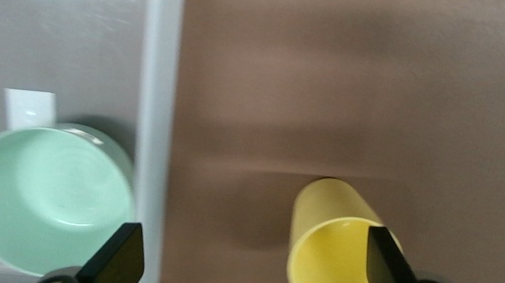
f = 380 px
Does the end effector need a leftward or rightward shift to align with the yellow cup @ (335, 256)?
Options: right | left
right
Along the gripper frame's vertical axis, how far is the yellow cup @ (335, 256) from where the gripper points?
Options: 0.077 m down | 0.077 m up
0.077 m down
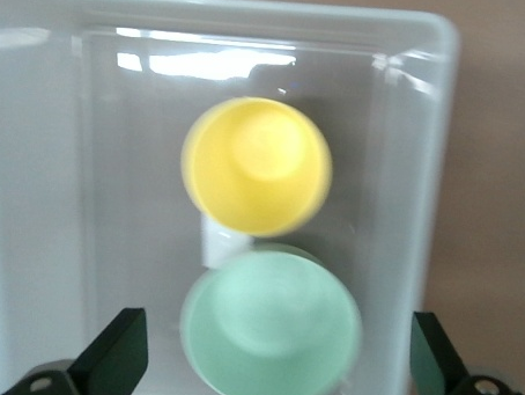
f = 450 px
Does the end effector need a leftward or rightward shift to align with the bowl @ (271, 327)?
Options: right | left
left
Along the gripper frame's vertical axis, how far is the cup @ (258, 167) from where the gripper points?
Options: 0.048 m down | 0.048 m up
0.048 m up
